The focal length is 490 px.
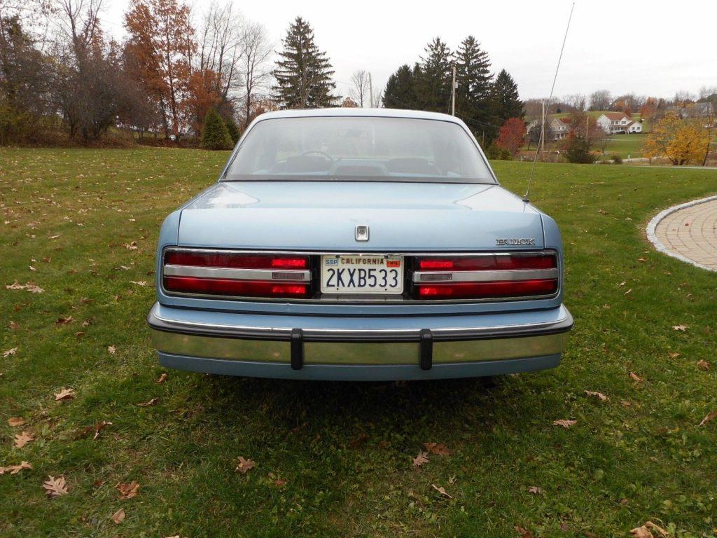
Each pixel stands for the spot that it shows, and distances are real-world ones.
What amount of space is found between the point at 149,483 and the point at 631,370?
307 cm

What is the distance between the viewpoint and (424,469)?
2342 millimetres

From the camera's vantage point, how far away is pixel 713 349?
3623 millimetres

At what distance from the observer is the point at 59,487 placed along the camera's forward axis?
220 centimetres

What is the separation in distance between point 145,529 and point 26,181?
1200 cm

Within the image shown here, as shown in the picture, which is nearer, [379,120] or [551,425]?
[551,425]

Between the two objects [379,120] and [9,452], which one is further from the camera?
[379,120]

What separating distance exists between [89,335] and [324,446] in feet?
7.69

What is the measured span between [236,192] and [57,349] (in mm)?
2085

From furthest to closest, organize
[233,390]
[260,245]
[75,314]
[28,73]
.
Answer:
[28,73] > [75,314] > [233,390] > [260,245]

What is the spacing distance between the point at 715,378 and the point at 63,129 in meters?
26.7

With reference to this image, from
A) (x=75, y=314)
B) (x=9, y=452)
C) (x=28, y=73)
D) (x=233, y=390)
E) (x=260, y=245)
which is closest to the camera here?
(x=260, y=245)

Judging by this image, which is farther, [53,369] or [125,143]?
[125,143]

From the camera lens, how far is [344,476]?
2.30 metres

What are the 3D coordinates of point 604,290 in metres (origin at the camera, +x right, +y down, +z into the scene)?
(2.50, 0.22, 4.96)

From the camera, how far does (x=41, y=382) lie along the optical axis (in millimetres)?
3105

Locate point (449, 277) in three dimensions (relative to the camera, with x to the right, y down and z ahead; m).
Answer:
(0.39, 0.03, 2.09)

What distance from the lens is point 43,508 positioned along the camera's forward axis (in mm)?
2076

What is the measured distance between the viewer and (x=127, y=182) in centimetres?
1248

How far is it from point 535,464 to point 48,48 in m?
28.5

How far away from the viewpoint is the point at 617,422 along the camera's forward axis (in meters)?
2.74

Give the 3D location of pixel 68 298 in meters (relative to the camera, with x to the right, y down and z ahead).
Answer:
(-2.71, 0.28, 4.55)

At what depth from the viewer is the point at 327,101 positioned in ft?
179
